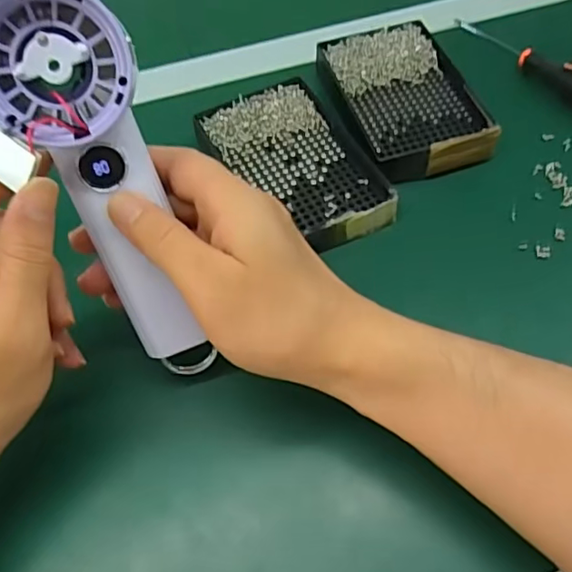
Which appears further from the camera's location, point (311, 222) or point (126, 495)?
point (311, 222)

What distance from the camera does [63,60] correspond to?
232 millimetres

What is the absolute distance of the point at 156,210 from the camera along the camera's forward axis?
0.832ft

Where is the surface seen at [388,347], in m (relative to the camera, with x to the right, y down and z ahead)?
(0.043, 0.026, 0.238)

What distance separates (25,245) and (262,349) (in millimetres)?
106

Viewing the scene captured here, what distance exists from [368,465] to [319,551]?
0.157 feet

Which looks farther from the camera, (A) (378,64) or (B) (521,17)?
(B) (521,17)

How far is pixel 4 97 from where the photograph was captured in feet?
0.761

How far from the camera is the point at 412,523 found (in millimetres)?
281

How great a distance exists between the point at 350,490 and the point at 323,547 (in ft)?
0.097

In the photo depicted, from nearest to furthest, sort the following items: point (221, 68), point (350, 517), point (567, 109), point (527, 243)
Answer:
point (350, 517)
point (527, 243)
point (567, 109)
point (221, 68)

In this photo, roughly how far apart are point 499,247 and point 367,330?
16.5 centimetres

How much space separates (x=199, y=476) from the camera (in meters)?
0.296

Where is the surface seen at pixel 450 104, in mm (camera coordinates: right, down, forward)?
(120, -132, 416)

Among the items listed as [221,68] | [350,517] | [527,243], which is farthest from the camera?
[221,68]

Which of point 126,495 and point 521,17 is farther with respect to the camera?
point 521,17

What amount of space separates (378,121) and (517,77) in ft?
0.422

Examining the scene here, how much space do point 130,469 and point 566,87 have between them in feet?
1.318

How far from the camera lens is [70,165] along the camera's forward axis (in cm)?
25.3

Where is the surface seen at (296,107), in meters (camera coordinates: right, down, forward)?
(0.008, -0.129, 0.413)

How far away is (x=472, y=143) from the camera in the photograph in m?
0.384

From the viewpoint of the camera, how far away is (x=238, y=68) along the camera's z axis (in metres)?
0.485

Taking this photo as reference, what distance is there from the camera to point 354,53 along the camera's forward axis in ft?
1.443
